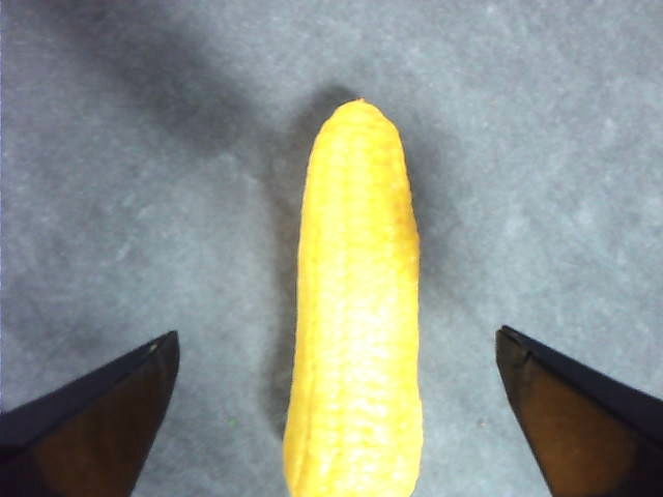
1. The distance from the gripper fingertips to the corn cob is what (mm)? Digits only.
17
